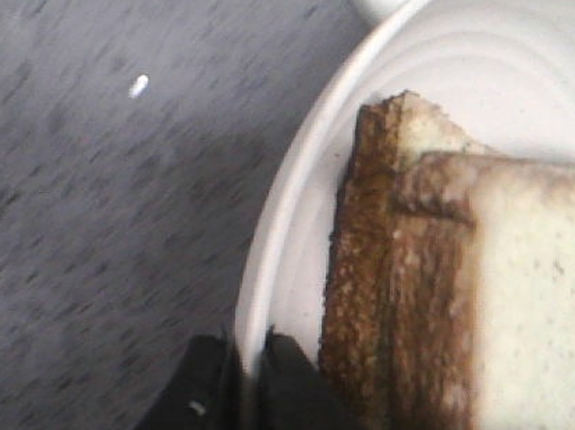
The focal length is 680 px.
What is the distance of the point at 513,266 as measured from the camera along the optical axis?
0.14 meters

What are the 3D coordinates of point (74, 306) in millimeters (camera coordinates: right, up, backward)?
(-61, -26, -191)

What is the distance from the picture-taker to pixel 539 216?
0.462 feet

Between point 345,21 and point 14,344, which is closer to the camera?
point 14,344

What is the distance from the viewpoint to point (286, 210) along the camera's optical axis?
0.12 m

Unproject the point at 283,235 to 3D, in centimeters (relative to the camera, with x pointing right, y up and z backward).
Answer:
(-0.1, -0.4, -12.1)

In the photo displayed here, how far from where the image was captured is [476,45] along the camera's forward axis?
18.5cm

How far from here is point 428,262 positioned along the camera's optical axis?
0.14 m

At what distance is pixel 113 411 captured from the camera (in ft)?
0.63

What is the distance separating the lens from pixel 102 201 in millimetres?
199

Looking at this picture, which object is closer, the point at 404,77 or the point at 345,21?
the point at 404,77

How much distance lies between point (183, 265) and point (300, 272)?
6.8cm

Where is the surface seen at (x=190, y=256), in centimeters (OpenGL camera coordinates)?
(-3.0, -1.3, -20.9)

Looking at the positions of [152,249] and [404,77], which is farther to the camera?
[152,249]

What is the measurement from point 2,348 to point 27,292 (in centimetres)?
1.6

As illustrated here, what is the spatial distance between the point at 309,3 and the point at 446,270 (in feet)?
0.45

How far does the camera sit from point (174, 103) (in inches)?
8.43

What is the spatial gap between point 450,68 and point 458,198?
0.06 metres

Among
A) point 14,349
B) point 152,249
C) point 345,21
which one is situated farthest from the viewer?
point 345,21

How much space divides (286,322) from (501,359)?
0.142 feet

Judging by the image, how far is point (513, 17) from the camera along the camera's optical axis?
0.19 metres

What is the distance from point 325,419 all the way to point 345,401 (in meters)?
0.05

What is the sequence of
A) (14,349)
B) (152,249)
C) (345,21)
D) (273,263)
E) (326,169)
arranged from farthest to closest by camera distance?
(345,21)
(152,249)
(14,349)
(326,169)
(273,263)
